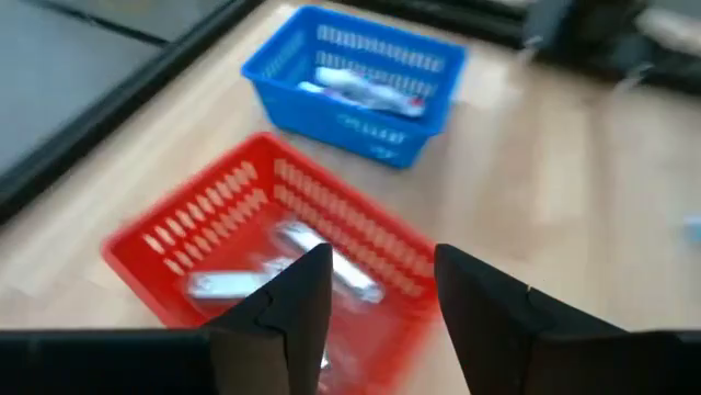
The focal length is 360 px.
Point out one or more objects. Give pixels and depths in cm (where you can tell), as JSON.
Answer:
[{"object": "blue basket", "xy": [351, 93]}, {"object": "red basket", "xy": [274, 237], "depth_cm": 23.6}]

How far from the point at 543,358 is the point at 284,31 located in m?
0.296

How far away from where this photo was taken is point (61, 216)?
0.240m

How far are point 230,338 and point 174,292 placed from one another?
18.4 centimetres

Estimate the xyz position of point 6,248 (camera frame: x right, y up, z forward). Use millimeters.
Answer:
(-223, -30, 225)

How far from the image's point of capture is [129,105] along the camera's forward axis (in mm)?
297

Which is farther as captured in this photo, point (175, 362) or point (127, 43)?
point (127, 43)

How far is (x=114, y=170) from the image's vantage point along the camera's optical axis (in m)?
0.265

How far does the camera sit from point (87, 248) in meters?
0.229

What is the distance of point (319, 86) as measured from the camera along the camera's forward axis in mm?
312

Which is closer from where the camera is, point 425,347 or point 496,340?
point 496,340

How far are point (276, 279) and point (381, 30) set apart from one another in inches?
10.72

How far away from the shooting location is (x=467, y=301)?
0.082 metres

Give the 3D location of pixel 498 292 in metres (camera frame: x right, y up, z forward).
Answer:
(0.030, -0.018, 0.072)

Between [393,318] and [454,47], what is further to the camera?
[454,47]

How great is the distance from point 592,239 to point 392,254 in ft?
0.524

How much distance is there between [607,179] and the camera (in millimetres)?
292

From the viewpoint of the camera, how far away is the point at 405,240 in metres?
0.194
